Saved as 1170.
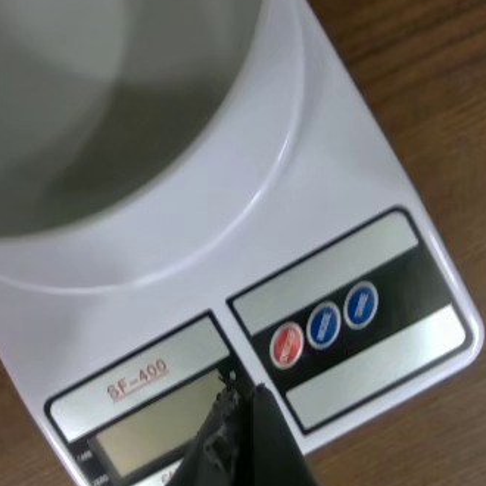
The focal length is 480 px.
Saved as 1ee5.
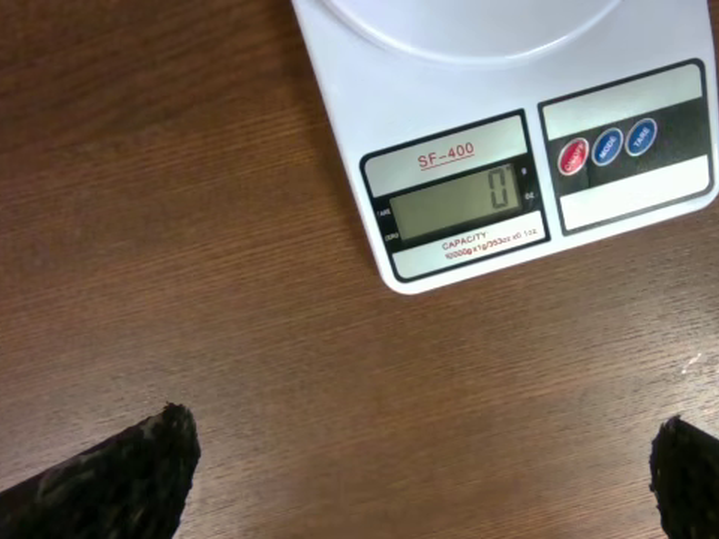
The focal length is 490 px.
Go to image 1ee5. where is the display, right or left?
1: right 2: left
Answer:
1: right
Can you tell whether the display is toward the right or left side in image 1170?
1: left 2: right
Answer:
1: left
